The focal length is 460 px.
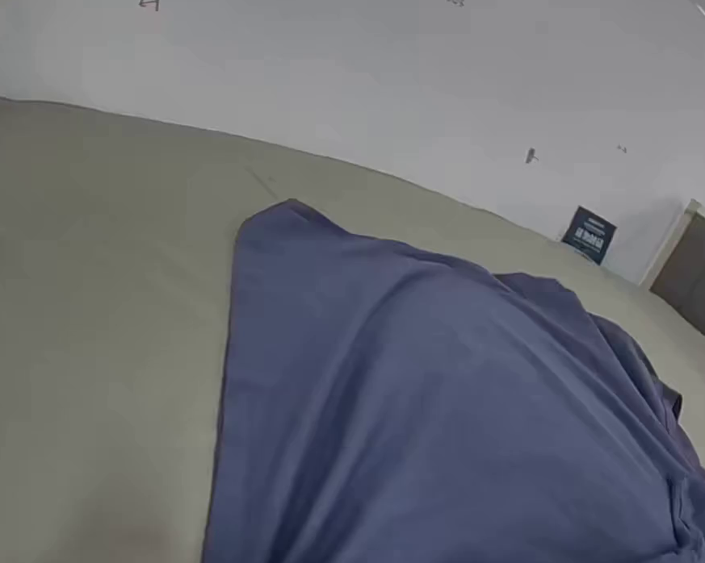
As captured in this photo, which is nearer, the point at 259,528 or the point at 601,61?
the point at 259,528

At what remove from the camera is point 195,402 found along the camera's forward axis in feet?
0.85

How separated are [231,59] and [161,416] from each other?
94.3cm

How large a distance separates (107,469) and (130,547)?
48mm

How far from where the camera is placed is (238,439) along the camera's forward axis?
0.24 m

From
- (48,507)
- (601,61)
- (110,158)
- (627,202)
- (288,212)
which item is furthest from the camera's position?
(627,202)

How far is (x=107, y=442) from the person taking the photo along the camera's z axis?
0.21 metres

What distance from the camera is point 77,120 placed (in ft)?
2.55

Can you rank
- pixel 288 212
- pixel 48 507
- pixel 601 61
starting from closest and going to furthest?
pixel 48 507 → pixel 288 212 → pixel 601 61

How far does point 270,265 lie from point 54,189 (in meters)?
0.29

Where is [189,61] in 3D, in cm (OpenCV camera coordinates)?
(-33.8, -52.0, 94.4)

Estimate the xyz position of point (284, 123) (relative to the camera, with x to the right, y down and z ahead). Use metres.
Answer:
(-0.145, -0.378, 1.049)

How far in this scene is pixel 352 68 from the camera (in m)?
1.02

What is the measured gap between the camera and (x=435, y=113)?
109.2 cm

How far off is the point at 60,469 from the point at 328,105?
3.301 ft

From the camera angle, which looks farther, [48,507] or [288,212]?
[288,212]

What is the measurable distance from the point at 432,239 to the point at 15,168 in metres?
0.61

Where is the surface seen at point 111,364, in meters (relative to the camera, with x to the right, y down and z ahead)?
(-0.153, 0.049, 0.261)

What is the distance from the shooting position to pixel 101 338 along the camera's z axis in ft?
0.91

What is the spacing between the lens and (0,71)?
83.7 centimetres

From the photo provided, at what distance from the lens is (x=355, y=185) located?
0.87 meters

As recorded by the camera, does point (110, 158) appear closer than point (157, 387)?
No

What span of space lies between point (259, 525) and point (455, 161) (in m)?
1.10
